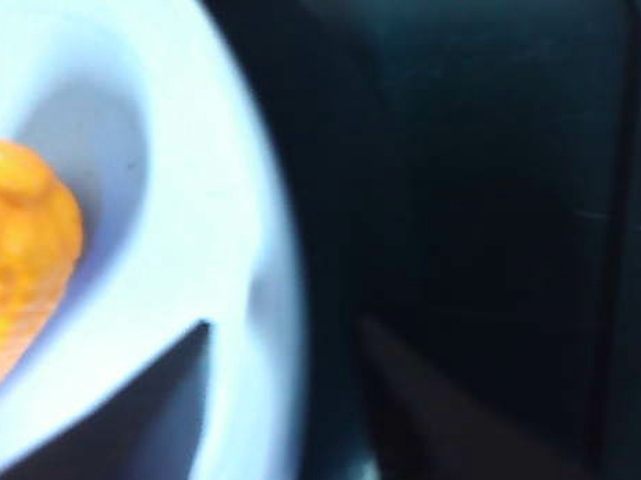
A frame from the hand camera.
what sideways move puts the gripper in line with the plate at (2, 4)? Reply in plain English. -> My estimate is 74 mm to the left.
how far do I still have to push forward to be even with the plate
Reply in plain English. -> Still 67 mm.
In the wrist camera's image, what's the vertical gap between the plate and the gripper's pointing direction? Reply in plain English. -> 57 mm up relative to the gripper axis.
